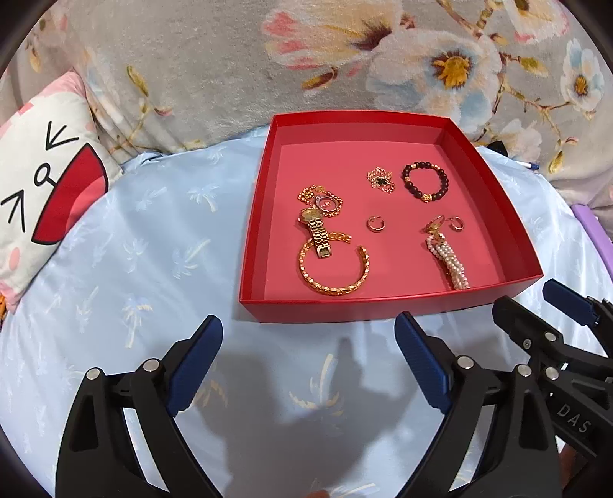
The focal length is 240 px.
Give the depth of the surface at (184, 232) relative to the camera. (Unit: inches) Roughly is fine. About 9 in.
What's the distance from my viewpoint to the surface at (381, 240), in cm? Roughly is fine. Depth: 21 cm.
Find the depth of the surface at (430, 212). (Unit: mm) Somewhere near 223 mm.
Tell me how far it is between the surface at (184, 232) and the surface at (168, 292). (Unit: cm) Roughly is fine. The distance is about 7 cm.
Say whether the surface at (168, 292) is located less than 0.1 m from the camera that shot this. Nope
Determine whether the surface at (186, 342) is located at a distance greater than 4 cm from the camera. Yep
